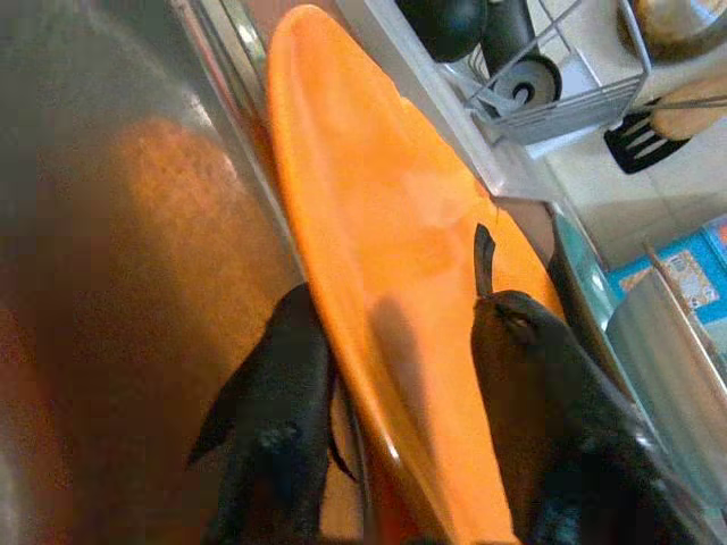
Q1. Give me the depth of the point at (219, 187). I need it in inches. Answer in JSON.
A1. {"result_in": 5.1}

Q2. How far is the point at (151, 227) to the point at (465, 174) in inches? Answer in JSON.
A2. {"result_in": 6.8}

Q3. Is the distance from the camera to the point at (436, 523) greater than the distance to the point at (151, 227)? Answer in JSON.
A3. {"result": false}

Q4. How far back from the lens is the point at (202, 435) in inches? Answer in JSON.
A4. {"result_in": 2.4}

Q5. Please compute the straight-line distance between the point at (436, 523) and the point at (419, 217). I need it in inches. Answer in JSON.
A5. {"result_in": 4.2}

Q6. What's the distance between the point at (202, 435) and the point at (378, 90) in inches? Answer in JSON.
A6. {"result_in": 5.2}

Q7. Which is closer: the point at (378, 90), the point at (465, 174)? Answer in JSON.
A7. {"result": "point at (378, 90)"}

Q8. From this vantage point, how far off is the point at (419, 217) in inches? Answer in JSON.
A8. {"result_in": 6.2}

